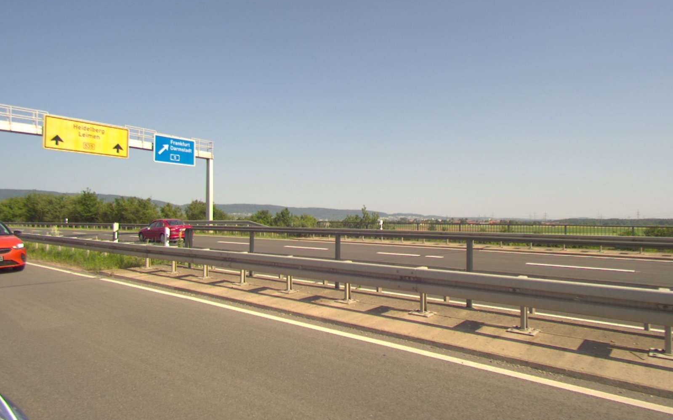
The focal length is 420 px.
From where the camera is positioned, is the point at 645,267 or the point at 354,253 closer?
the point at 645,267

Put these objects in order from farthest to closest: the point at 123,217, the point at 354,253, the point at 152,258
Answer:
the point at 123,217 → the point at 354,253 → the point at 152,258

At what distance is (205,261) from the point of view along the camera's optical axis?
8.37 meters

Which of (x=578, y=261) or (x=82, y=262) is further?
(x=578, y=261)

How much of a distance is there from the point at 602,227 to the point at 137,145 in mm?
29934

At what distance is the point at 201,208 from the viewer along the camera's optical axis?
138 ft

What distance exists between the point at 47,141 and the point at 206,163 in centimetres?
1195

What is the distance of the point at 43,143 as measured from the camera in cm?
2655

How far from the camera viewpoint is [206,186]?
36.6 metres

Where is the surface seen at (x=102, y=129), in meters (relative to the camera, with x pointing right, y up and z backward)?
(-16.28, 5.46, -29.48)

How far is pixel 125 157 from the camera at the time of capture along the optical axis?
3067 centimetres

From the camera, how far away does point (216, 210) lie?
41.9 metres

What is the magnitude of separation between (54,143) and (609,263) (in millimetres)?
30888

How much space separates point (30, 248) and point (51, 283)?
31.3 ft

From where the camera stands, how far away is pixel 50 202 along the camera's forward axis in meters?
68.7

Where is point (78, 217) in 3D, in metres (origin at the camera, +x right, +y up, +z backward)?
(-36.62, -1.04, -60.22)

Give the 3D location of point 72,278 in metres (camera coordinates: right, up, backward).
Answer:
(-6.19, -1.57, -9.99)

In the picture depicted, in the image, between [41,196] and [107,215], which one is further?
[41,196]

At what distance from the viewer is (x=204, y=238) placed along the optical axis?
2415 cm

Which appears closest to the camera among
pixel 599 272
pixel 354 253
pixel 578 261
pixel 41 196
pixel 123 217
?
pixel 599 272

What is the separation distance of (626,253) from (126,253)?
17.6 meters

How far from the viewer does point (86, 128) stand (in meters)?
28.7

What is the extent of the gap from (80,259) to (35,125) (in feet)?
62.9
